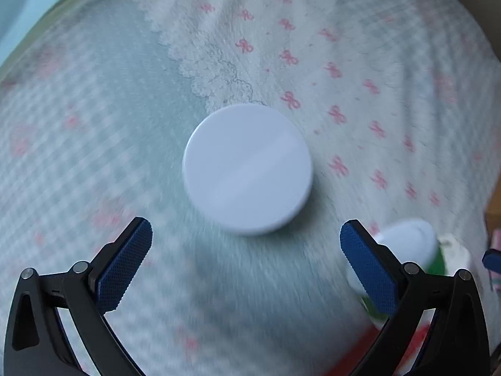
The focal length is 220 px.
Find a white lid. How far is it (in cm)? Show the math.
Pixel: (247, 168)
Edges: (199, 123), (295, 215)
Size in pixels = √((295 − 199)² + (215 − 123)²) = 133 px
True size ≈ 6.9 cm
Depth = focal length × true size ÷ size in pixels = 220 × 6.9 ÷ 133 = 11.4 cm
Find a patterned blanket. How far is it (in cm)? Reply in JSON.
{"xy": [83, 152], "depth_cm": 14.7}
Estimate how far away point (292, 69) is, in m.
0.165
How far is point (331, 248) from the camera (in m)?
0.142
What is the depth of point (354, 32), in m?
0.176
